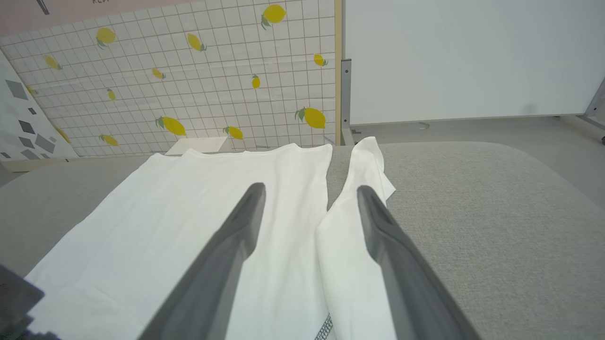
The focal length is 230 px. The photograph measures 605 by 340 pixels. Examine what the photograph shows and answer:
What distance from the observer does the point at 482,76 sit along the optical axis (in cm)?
93.5

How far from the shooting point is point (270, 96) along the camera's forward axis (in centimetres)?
87.6

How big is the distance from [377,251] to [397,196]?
0.249 metres

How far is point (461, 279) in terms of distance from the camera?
0.699 ft

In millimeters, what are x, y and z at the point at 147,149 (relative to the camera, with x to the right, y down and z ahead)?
(-705, -85, 1042)

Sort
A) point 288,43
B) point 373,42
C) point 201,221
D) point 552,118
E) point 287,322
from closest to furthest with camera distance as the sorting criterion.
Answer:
point 287,322
point 201,221
point 288,43
point 373,42
point 552,118

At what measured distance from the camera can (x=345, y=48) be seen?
90.7 cm

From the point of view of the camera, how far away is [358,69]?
0.953 metres

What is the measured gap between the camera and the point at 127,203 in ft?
1.133

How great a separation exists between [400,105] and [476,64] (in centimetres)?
31.6

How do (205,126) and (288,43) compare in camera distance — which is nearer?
(288,43)

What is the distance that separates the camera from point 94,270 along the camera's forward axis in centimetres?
25.4

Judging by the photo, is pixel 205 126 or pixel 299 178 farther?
pixel 205 126

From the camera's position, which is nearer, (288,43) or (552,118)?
(288,43)

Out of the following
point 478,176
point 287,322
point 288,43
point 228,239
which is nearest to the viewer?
point 228,239

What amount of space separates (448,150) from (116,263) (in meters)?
0.509

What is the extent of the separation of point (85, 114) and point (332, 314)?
1.281 meters

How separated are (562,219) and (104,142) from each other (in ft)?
4.810

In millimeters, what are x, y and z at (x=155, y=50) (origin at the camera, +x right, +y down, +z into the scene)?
(-515, -415, 797)

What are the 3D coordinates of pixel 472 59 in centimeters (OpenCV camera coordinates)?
(66.9, -43.3, 89.9)

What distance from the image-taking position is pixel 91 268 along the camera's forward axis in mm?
256

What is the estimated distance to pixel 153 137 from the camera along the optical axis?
40.10 inches

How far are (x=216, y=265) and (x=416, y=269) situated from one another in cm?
5.8
